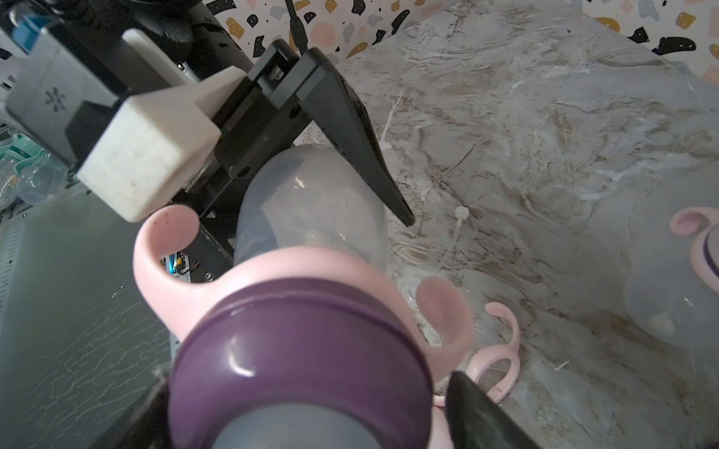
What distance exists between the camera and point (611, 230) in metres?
0.45

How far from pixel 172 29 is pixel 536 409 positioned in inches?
17.65

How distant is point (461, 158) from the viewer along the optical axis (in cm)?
52.8

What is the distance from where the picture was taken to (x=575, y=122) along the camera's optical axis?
1.732 ft

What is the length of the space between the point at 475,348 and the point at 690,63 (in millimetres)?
537

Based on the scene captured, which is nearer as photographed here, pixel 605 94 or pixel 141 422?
pixel 141 422

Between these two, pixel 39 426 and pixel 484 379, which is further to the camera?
pixel 39 426

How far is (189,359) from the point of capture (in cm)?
6.6

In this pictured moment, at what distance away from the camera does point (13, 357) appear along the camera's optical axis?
0.48 metres

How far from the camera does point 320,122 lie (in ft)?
0.48

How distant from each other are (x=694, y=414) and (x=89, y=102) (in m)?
0.51

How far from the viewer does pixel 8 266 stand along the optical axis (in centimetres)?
56.7

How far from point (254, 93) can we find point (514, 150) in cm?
47.0

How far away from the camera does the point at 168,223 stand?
0.12 meters

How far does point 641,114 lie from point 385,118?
363mm

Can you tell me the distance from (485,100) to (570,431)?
0.44 metres

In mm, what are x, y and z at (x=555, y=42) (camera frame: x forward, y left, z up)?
(611, -340, 301)

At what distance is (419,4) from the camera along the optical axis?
75.4 cm

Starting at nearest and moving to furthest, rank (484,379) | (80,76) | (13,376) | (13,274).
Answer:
(80,76)
(484,379)
(13,376)
(13,274)

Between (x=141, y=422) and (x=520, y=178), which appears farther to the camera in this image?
(x=520, y=178)

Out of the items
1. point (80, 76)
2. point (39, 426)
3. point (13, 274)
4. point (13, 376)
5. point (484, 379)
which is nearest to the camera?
point (80, 76)

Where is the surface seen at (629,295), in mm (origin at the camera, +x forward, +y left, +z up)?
(409, -294, -72)

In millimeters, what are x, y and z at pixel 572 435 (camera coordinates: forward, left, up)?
(361, -205, -193)
